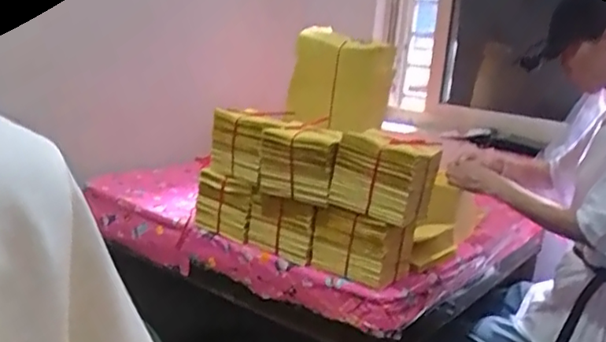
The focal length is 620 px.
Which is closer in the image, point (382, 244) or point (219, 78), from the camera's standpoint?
point (382, 244)

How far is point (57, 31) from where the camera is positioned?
2.330m

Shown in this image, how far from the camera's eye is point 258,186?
1.350m

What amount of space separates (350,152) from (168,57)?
46.55 inches

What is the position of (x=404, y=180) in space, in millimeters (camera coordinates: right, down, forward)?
(182, 16, 1121)

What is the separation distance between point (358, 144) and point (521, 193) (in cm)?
41.4

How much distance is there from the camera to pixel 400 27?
2.425m

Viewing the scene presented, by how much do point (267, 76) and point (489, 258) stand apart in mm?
840

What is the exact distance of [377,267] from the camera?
1199mm

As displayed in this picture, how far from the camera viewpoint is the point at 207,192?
57.66 inches

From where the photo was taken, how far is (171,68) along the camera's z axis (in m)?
2.164

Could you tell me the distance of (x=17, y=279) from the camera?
19.7cm

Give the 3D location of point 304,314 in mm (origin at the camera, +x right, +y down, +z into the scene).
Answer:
(3, 306, 1327)

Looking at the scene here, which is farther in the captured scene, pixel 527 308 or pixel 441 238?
pixel 527 308

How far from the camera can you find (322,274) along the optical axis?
129.0 centimetres

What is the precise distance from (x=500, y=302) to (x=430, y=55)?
100.2 cm

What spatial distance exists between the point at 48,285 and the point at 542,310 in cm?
154.8

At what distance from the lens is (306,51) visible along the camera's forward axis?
1.762 m

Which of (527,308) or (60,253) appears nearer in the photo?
(60,253)

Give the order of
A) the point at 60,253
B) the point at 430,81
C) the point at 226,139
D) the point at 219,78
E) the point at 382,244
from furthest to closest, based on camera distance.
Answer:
the point at 430,81, the point at 219,78, the point at 226,139, the point at 382,244, the point at 60,253

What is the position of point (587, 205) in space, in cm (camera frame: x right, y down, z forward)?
(65.2, 7.9, 142.9)

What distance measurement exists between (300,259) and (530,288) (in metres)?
0.766

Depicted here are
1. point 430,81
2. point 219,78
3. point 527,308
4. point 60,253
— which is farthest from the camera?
point 430,81
